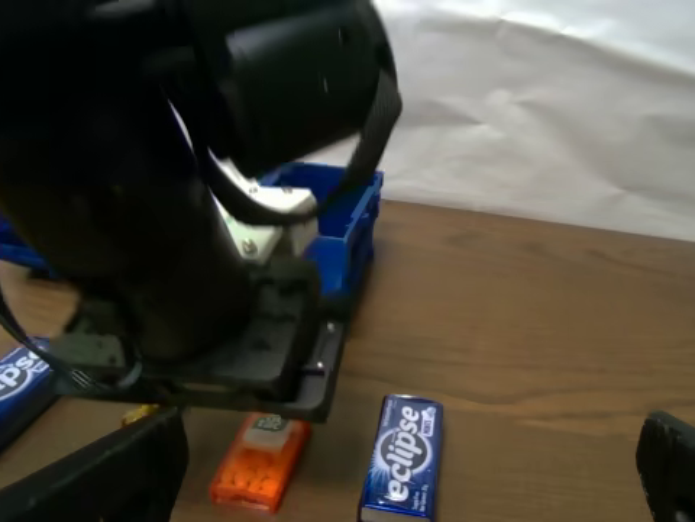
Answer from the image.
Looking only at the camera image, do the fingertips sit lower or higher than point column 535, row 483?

Higher.

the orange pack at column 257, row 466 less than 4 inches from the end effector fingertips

No.

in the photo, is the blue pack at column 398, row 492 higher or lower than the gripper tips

Lower.

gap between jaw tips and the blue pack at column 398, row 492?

6.5 inches.

